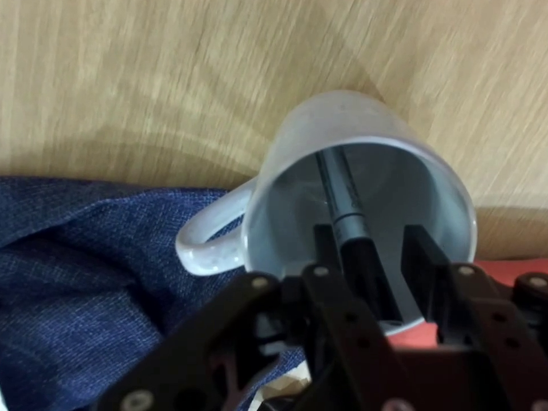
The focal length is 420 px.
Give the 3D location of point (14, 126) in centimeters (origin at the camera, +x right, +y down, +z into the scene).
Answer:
(-16.4, -5.0, 27.3)

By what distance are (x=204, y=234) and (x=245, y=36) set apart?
12.1cm

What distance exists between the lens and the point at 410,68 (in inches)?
9.80

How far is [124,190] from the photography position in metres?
0.261

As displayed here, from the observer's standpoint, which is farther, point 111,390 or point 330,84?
point 330,84

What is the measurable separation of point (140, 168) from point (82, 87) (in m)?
0.059

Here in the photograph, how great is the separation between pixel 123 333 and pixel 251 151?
5.88 inches

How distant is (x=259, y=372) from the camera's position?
118 mm

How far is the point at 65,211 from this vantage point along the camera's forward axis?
25.2cm

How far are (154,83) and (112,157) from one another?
58mm

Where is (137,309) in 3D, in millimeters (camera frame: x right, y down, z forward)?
(-91, 70, 285)

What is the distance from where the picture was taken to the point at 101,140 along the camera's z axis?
0.897 feet

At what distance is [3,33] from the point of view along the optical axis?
251 millimetres

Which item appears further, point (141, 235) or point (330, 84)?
point (141, 235)

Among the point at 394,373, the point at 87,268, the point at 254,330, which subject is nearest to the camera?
the point at 394,373

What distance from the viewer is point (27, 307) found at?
269 millimetres

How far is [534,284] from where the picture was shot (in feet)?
0.376

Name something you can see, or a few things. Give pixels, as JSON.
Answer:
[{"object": "marker", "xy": [350, 229]}]
